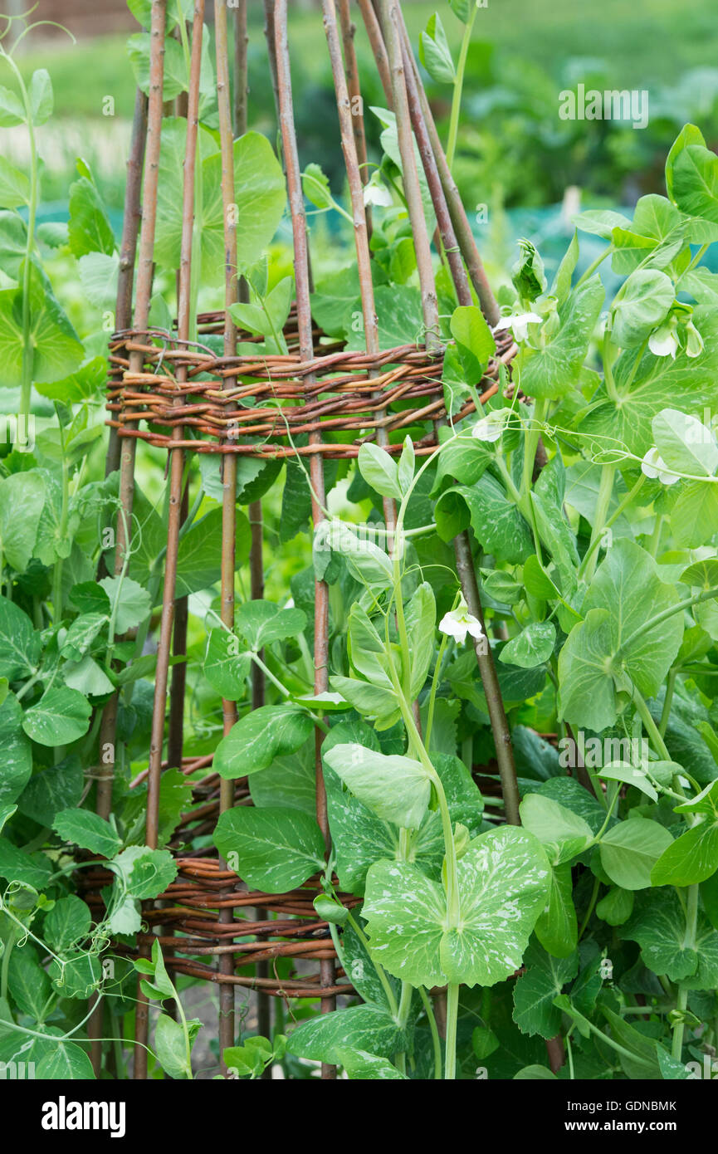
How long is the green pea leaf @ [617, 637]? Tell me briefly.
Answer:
About 0.105 m.
